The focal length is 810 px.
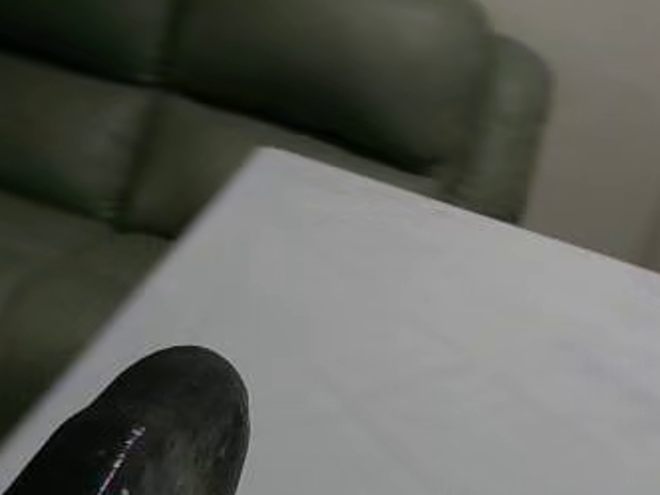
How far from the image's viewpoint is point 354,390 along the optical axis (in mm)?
361

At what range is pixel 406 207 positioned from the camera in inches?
28.79

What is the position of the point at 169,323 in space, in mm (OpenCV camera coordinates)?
(-70, 35, 374)

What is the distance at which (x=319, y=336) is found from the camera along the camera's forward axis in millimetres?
407

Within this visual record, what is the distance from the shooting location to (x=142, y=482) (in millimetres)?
72

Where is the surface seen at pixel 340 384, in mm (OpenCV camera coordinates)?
(6, 62, 364)

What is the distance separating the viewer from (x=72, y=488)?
70 mm

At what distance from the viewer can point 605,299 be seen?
659 mm

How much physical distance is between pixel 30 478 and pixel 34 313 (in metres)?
0.951

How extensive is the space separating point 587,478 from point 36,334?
75.1 centimetres

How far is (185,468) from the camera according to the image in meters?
0.081

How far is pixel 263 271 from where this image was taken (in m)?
0.474

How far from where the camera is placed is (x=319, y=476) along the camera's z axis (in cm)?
28.9

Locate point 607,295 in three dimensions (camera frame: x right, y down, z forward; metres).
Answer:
(0.239, 0.041, 0.674)
